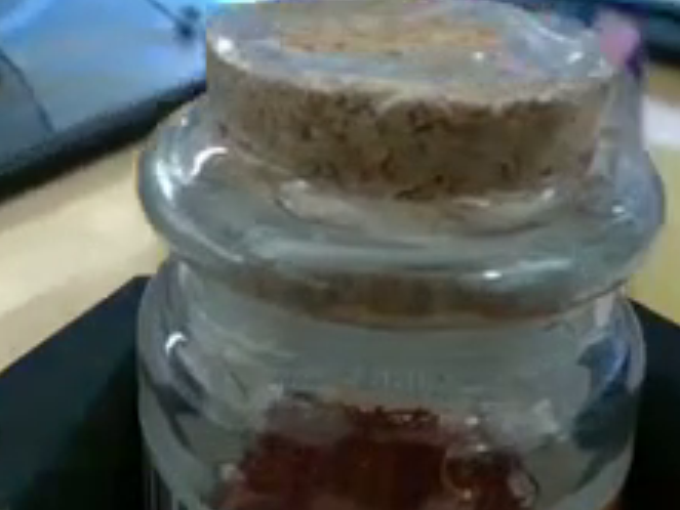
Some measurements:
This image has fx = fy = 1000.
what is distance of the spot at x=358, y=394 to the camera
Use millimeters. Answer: Approximately 71 mm.
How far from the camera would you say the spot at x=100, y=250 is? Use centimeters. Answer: Estimated at 49.5 cm.
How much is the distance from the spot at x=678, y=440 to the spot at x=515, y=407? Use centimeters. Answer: It's about 1.5 cm.
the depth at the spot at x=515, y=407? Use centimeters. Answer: It's about 7.3 cm away.
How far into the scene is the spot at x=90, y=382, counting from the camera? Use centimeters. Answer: I'd say 7.8 cm.
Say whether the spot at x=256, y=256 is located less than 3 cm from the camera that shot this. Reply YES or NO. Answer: NO
